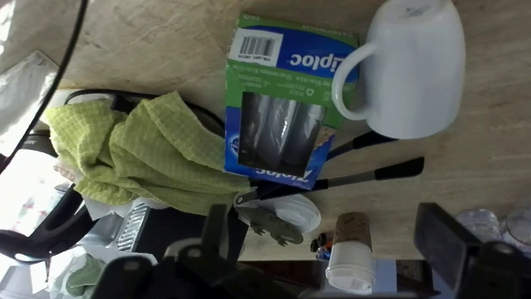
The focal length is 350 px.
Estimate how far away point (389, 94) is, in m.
0.326
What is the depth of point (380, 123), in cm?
35.1
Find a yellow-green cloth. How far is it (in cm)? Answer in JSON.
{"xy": [146, 153], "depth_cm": 51.8}
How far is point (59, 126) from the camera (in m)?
0.524
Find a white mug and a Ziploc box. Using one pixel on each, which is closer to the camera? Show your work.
White mug: at (412, 55), depth: about 29.6 cm
Ziploc box: at (286, 55), depth: about 33.3 cm
Comparison: 29.6 < 33.3
Closer: white mug
